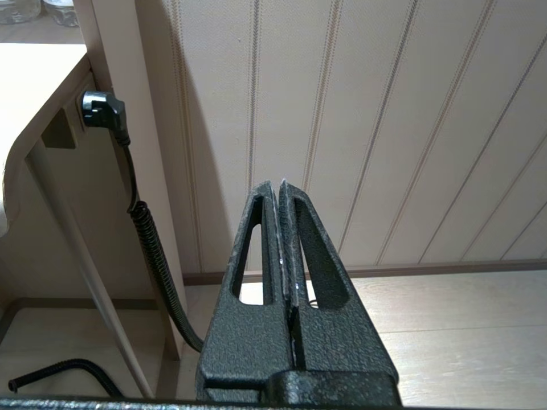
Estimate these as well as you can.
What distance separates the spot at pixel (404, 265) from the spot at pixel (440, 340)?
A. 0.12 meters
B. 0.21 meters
B. 0.21 meters
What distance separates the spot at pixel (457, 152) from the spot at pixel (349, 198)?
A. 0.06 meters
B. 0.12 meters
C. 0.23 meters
C. 0.23 meters
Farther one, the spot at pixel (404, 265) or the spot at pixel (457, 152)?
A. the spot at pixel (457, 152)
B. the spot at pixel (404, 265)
B. the spot at pixel (404, 265)
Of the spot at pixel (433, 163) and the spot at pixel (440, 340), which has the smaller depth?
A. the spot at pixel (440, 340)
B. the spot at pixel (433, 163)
B. the spot at pixel (433, 163)
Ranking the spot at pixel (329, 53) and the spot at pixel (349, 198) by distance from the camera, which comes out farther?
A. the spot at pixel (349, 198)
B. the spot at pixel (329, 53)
A. the spot at pixel (349, 198)
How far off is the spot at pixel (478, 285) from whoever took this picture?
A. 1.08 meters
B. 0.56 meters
A. 1.08 meters
